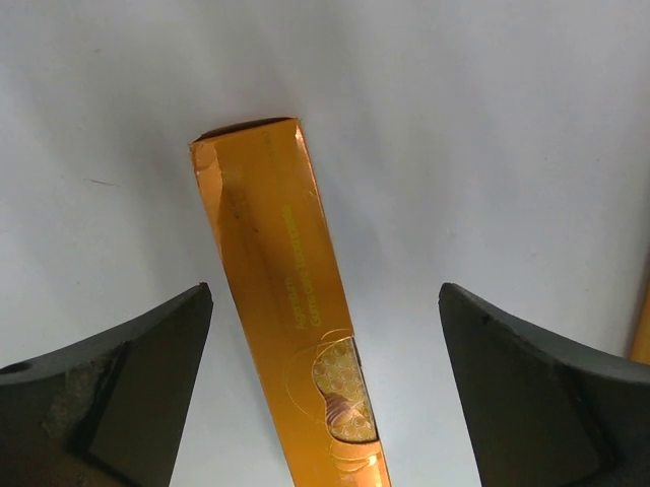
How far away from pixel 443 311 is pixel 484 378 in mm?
40

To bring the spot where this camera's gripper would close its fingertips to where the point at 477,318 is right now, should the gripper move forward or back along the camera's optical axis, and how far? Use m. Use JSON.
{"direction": "back", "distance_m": 0.038}

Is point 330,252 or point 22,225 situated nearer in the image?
point 330,252

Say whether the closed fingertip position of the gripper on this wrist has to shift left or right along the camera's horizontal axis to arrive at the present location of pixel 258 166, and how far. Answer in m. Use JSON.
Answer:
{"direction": "left", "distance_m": 0.022}

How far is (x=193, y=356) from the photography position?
0.131 meters

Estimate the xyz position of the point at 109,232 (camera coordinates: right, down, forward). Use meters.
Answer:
(-0.102, -0.006, 0.184)

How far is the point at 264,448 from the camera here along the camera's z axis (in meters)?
0.219

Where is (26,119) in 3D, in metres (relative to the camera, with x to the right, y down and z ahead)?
(-0.130, -0.055, 0.170)

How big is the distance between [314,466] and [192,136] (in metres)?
0.152

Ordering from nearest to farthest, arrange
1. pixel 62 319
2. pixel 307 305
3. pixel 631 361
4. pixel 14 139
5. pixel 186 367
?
pixel 631 361
pixel 186 367
pixel 307 305
pixel 14 139
pixel 62 319

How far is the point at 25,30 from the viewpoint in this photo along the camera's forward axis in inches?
6.36

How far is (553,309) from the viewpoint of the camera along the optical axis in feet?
0.681

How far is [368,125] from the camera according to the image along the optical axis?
7.04 inches

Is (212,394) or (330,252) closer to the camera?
(330,252)

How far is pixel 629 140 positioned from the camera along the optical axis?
7.38 inches

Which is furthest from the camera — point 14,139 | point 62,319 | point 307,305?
point 62,319

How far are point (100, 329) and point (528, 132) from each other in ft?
0.747

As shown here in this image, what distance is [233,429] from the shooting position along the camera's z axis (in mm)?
214

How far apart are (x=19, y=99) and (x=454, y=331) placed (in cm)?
19.9

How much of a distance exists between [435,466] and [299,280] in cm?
16.0

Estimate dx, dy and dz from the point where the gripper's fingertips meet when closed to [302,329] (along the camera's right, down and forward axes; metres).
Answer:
(-0.008, 0.013, 0.000)

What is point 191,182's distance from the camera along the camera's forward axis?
0.592 ft

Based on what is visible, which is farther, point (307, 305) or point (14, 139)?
point (14, 139)

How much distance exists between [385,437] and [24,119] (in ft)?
0.775

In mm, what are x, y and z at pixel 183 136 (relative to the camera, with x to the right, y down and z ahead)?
(-64, -49, 175)

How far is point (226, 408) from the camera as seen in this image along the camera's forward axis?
8.30 inches

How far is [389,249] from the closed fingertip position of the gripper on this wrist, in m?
0.057
